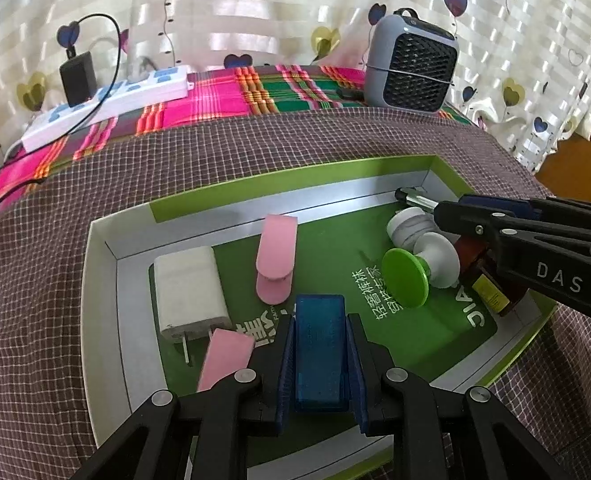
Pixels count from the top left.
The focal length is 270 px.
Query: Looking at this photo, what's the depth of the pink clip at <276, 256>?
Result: 127 mm.
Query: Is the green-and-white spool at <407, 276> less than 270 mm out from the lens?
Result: Yes.
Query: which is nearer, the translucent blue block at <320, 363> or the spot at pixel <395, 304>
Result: The translucent blue block at <320, 363>.
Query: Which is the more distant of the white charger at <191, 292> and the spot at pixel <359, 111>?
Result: The spot at pixel <359, 111>.
